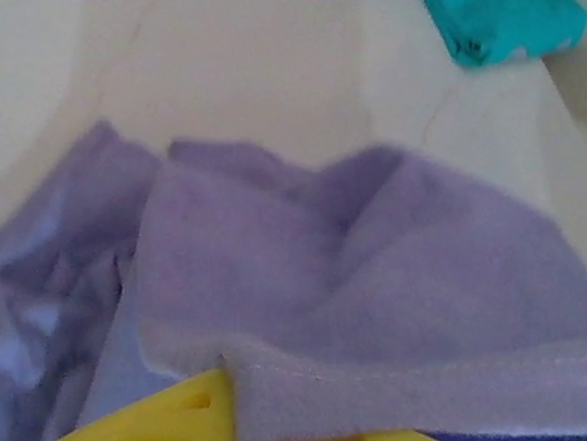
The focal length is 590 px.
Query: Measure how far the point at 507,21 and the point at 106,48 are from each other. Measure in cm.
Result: 40.8
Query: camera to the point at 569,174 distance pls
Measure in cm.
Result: 64.6
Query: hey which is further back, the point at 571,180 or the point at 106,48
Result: point at 571,180
